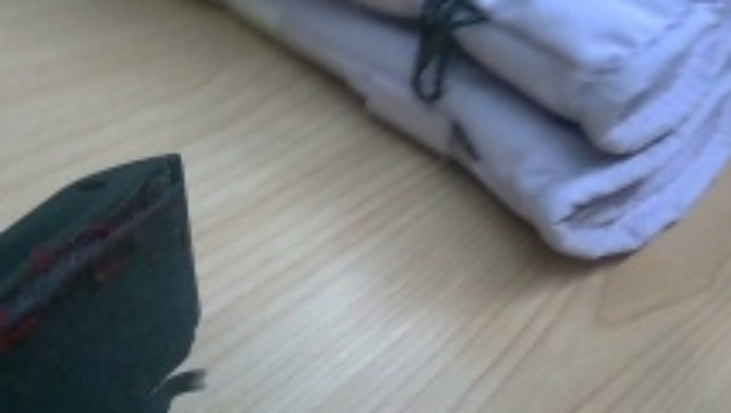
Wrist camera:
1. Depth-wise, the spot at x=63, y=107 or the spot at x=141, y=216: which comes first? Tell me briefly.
Looks like the spot at x=141, y=216.
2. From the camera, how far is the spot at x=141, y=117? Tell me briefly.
Approximately 20.8 cm.
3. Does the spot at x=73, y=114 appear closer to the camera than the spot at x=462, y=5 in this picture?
Nope
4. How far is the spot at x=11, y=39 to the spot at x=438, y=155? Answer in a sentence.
The distance is about 13.0 cm.
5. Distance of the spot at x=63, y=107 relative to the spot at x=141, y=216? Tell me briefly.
About 14.4 cm apart.
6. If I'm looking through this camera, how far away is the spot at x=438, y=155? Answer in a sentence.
It's roughly 20.2 cm from the lens.
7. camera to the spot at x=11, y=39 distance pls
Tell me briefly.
23.0 cm, roughly.
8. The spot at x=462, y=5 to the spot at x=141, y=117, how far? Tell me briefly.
~9.6 cm
